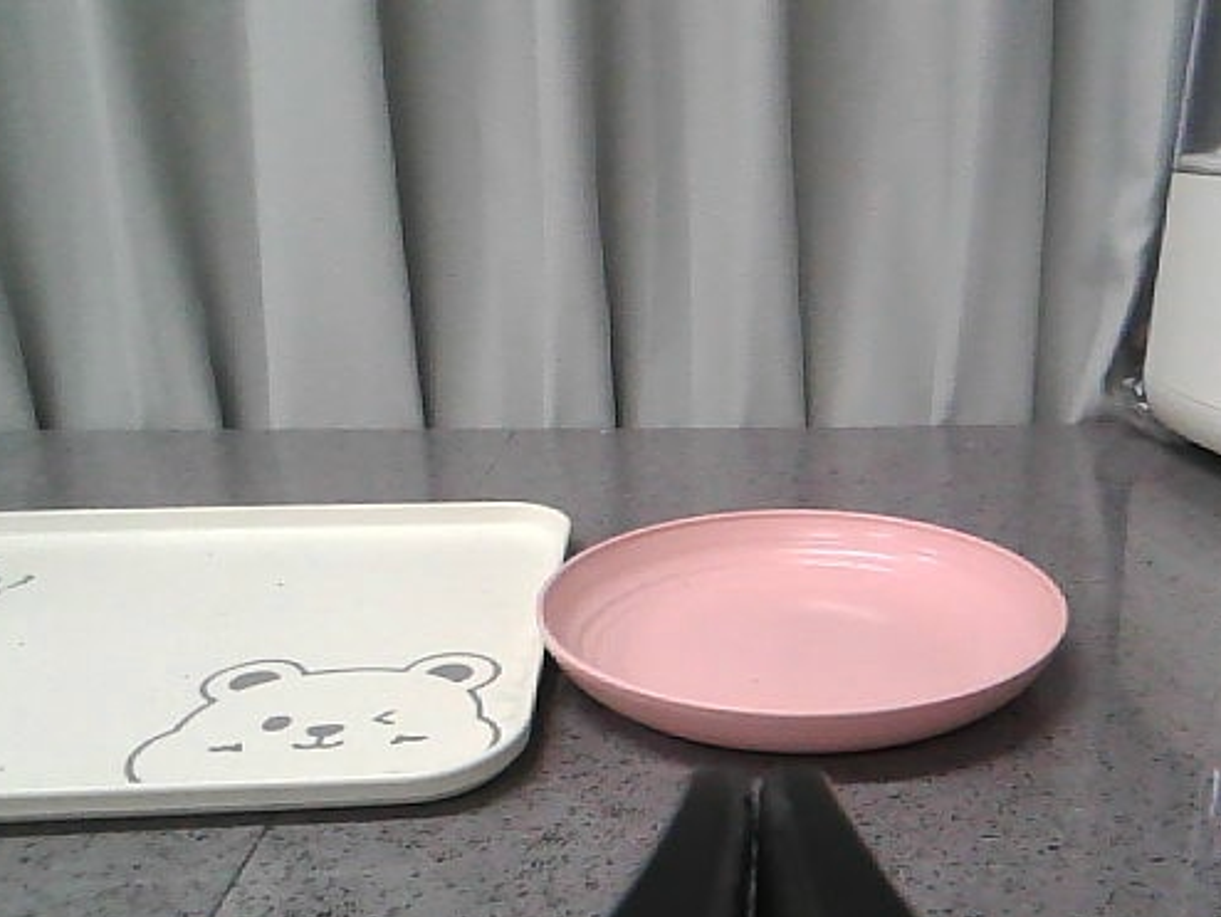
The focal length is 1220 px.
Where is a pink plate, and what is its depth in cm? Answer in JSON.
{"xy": [784, 631], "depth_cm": 48.5}
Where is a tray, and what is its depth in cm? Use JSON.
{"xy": [184, 656], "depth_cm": 46.5}
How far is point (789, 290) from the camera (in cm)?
80.2
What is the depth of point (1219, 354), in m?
0.680
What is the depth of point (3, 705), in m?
0.428
